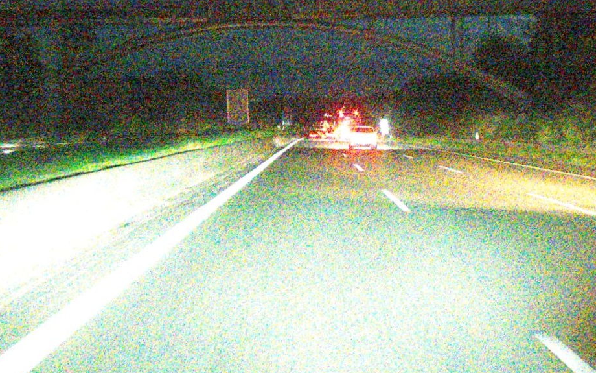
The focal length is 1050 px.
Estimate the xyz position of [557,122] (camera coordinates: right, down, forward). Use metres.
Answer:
(15.54, -3.63, 62.06)

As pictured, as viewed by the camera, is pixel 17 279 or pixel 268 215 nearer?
pixel 17 279

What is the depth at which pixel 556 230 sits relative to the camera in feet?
51.3

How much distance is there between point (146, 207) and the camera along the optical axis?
18.5 m

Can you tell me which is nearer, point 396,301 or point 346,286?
point 396,301

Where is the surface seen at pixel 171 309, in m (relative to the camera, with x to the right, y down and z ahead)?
(-1.05, 0.97, 8.82)

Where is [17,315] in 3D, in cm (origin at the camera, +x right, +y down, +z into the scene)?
(-225, 98, 856)

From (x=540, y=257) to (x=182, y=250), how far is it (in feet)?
14.1

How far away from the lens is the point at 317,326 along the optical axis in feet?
26.4

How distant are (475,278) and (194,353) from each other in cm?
425

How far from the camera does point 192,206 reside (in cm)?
1935

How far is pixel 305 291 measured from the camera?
9.78 meters

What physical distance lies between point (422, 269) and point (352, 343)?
3956mm

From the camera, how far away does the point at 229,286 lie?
1007 centimetres

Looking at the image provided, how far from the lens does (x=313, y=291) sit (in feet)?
31.9

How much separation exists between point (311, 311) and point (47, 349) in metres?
2.29

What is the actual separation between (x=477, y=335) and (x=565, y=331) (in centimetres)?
74

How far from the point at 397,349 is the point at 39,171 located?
700 cm

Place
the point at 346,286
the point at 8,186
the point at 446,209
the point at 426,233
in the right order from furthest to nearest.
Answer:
the point at 446,209
the point at 426,233
the point at 8,186
the point at 346,286

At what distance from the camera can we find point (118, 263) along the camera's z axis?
1157cm

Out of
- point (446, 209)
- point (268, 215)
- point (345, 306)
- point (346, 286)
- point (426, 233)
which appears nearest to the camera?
point (345, 306)

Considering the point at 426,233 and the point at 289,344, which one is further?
the point at 426,233

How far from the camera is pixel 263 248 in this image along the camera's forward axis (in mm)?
13076
